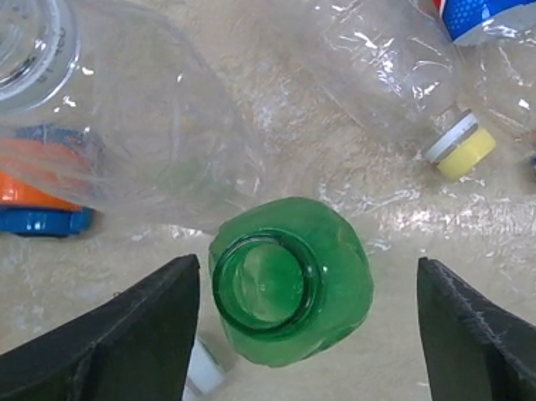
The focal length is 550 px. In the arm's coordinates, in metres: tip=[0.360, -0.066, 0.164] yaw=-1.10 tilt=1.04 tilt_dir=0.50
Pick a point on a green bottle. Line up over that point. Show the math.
Green bottle: pixel (291, 277)
Where the gripper would land: (306, 269)
Error right in the picture ≈ -0.003 m
Error up in the picture ≈ -0.002 m
Picture right, in the arm's axes = (cos(yaw), sin(yaw)) = (cos(-1.10), sin(-1.10)) = (0.454, -0.891)
Picture up, in the arm's axes = (-sin(yaw), cos(yaw)) = (0.891, 0.454)
Move = error right * picture right + error up * picture up = -0.003 * (0.454, -0.891) + (-0.002) * (0.891, 0.454) = (-0.003, 0.002) m
New position = tip + move = (0.360, -0.066) + (-0.003, 0.002) = (0.357, -0.064) m
Length of the move = sqrt((-0.003)^2 + 0.002^2) = 0.004 m
Lined up already (within 0.02 m)? 0.004 < 0.02, so yes
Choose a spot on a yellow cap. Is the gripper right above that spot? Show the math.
Yellow cap: pixel (479, 145)
Where the gripper would land: (306, 269)
Error right in the picture ≈ 0.073 m
Error up in the picture ≈ 0.062 m
Picture right, in the arm's axes = (cos(yaw), sin(yaw)) = (cos(-1.10), sin(-1.10)) = (0.454, -0.891)
Picture up, in the arm's axes = (-sin(yaw), cos(yaw)) = (0.891, 0.454)
Move = error right * picture right + error up * picture up = 0.073 * (0.454, -0.891) + 0.062 * (0.891, 0.454) = (0.088, -0.037) m
New position = tip + move = (0.360, -0.066) + (0.088, -0.037) = (0.448, -0.103) m
Length of the move = sqrt(0.088^2 + (-0.037)^2) = 0.095 m
Lined up (within 0.02 m)? 0.095 >= 0.02, so no
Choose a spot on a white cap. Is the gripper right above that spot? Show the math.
White cap: pixel (206, 376)
Where the gripper would land: (306, 269)
Error right in the picture ≈ -0.057 m
Error up in the picture ≈ -0.046 m
Picture right, in the arm's axes = (cos(yaw), sin(yaw)) = (cos(-1.10), sin(-1.10)) = (0.454, -0.891)
Picture up, in the arm's axes = (-sin(yaw), cos(yaw)) = (0.891, 0.454)
Move = error right * picture right + error up * picture up = -0.057 * (0.454, -0.891) + (-0.046) * (0.891, 0.454) = (-0.067, 0.030) m
New position = tip + move = (0.360, -0.066) + (-0.067, 0.030) = (0.293, -0.036) m
Length of the move = sqrt((-0.067)^2 + 0.030^2) = 0.073 m
Lined up (within 0.02 m)? 0.073 >= 0.02, so no
